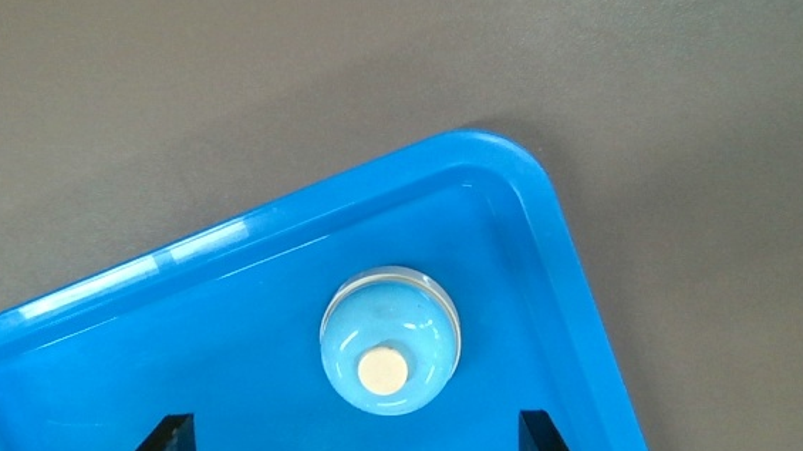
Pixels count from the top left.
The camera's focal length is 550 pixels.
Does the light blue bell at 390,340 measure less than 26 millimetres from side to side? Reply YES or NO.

NO

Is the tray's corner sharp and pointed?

No, it's rounded.

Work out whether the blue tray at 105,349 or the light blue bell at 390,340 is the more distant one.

the blue tray

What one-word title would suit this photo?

Blue

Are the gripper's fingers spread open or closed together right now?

Spread open

